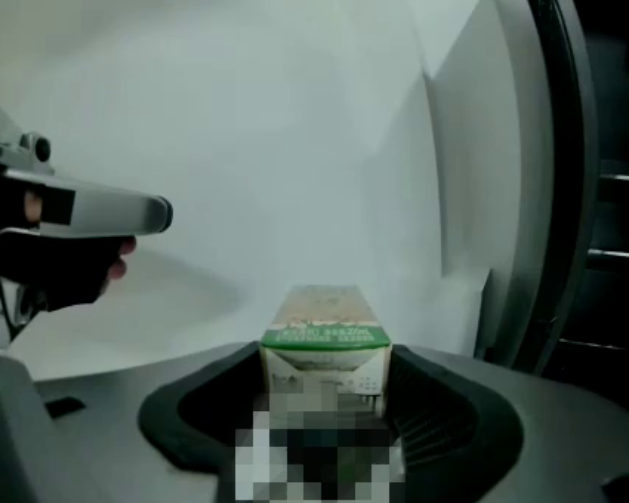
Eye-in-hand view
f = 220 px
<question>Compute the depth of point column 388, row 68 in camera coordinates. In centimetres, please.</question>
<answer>36.9 cm.</answer>
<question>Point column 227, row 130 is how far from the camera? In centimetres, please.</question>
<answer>27.0 cm.</answer>
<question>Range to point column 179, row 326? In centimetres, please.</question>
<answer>27.4 cm.</answer>
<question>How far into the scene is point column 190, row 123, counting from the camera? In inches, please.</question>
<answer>9.3 in.</answer>
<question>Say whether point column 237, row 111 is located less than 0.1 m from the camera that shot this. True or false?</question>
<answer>False.</answer>
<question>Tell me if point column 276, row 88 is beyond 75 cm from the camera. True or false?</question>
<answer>False.</answer>
